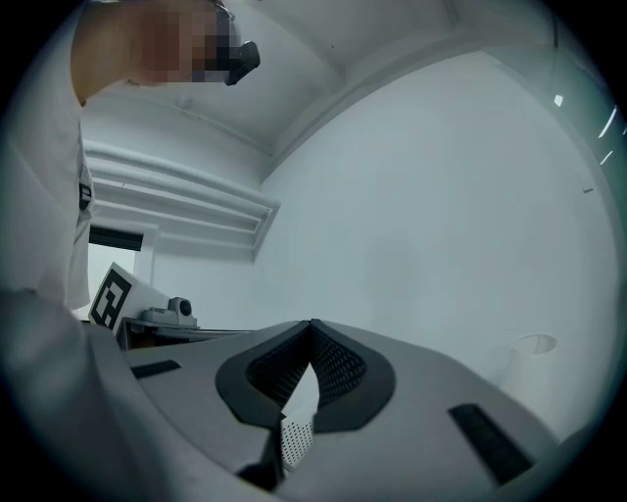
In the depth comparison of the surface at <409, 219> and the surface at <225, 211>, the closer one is the surface at <409, 219>.
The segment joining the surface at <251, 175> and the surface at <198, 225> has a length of 33.7 in.
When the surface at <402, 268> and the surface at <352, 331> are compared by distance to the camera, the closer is the surface at <352, 331>.
